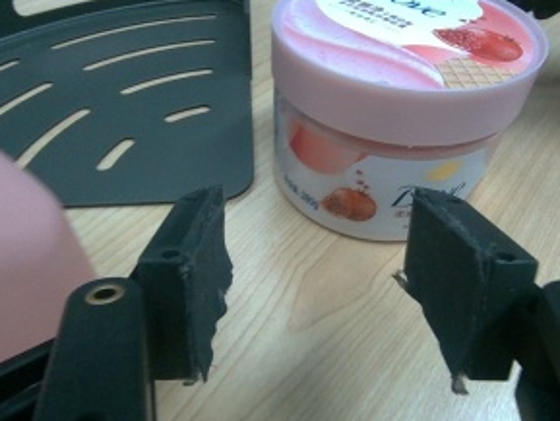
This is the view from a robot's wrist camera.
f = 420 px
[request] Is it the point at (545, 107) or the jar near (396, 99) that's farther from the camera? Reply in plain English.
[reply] The more distant is the point at (545, 107).
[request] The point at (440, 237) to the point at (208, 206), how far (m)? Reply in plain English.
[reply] It comes to 0.05 m.
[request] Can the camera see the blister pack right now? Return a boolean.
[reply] False
